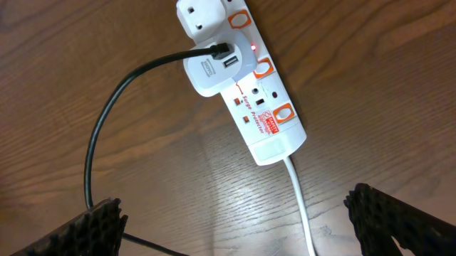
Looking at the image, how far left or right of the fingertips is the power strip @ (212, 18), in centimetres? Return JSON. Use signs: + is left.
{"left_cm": 1.5}

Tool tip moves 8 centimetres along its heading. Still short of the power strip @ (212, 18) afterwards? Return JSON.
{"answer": true}

